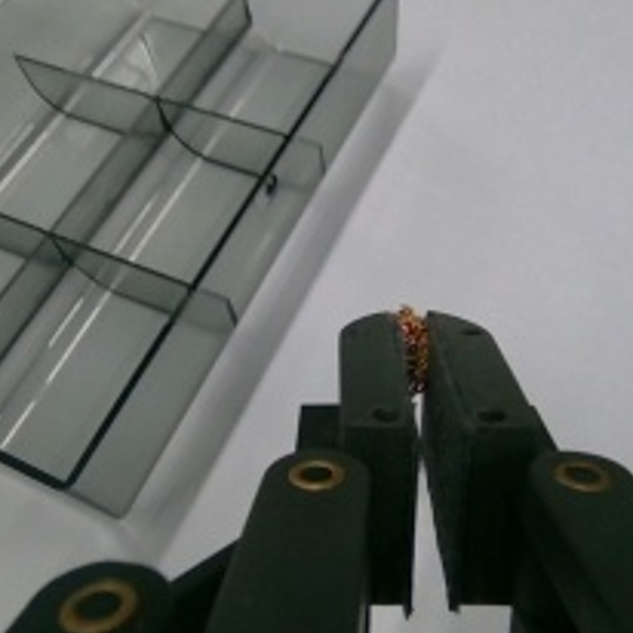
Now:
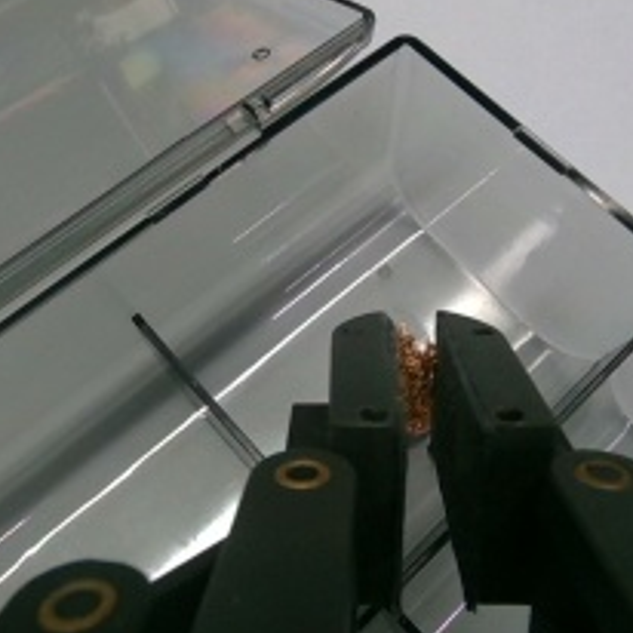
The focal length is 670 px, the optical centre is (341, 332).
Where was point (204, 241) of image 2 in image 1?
[35, 25]
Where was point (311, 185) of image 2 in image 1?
[82, 0]
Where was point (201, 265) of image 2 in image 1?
[41, 45]
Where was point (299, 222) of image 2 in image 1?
[88, 30]
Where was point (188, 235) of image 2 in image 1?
[25, 17]
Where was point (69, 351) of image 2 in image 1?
out of view
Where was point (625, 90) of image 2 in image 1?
out of view
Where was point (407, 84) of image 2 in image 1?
out of view
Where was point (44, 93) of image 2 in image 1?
out of view
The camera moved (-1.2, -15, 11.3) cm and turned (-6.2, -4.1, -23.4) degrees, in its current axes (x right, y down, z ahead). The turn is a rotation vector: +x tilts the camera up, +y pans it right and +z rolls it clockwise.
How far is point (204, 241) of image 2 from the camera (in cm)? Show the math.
Same point in image 1: (35, 25)
Lens distortion: small
Corrected for the turn = (35, 25) rotated by (6.2, 4.1, 23.4) degrees = (238, -151)
Shift in y = -151 - 241 = -392 px
Pixels from centre = -151 - 332 = -483 px
Depth = (focal length * move down - pixels from centre * move ahead) / shift = (670 * (-15) - (-483) * 11.3) / (-392) = (-10050 - (-5457.9)) / (-392) = -4592.1 / (-392) = 11.7 cm
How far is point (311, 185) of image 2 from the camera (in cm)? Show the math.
Same point in image 1: (82, 0)
Lens distortion: small
Corrected for the turn = (82, 0) rotated by (6.2, 4.1, 23.4) degrees = (293, -159)
Shift in y = -159 - 185 = -344 px
Pixels from centre = -159 - 332 = -491 px
Depth = (focal length * move down - pixels from centre * move ahead) / shift = (670 * (-15) - (-491) * 11.3) / (-344) = (-10050 - (-5548.3)) / (-344) = -4501.7 / (-344) = 13.1 cm
